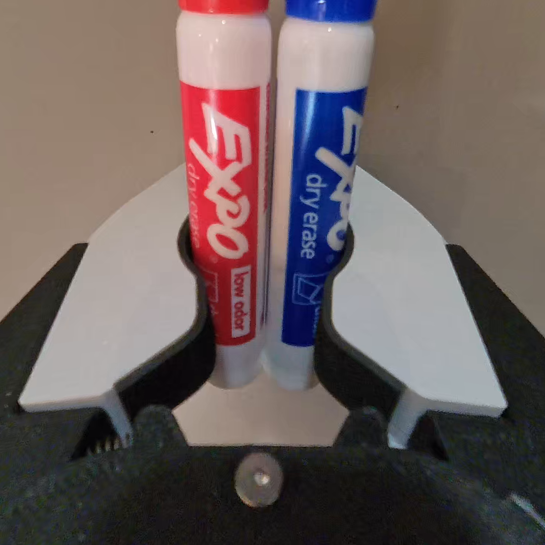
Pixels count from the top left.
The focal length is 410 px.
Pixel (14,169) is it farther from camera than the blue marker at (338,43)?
Yes.

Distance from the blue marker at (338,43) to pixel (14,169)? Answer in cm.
14.9 cm.

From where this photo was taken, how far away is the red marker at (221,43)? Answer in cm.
6.0 cm.

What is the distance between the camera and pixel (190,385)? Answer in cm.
7.9 cm.

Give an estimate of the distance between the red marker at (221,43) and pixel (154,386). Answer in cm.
5.7 cm.

